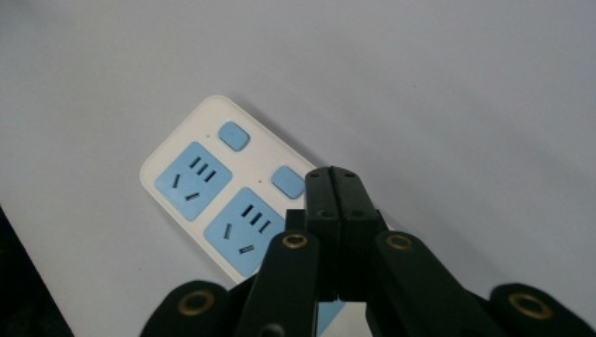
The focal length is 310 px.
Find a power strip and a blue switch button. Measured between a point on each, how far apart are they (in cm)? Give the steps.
Power strip: pixel (222, 173), depth: about 16.7 cm
Blue switch button: pixel (235, 136), depth: about 17.1 cm
Difference in the image plane: about 2.1 cm
Depth difference = 17.1 - 16.7 = 0.4 cm
Straight-line distance = sqrt(difference in the image plane^2 + depth difference^2) = sqrt(2.1^2 + 0.4^2) = 2.1 cm
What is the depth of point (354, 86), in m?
0.20
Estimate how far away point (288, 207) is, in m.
0.16
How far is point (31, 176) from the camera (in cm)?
21.9
